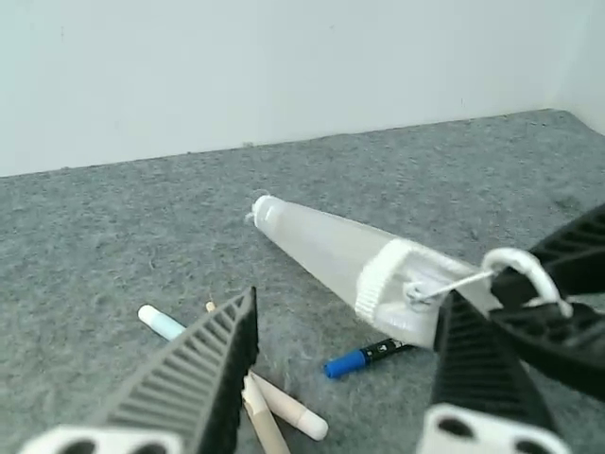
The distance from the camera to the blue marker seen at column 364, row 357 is 24 cm.
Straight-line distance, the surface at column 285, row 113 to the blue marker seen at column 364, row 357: 29 cm.
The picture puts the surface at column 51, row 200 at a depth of 33 cm.
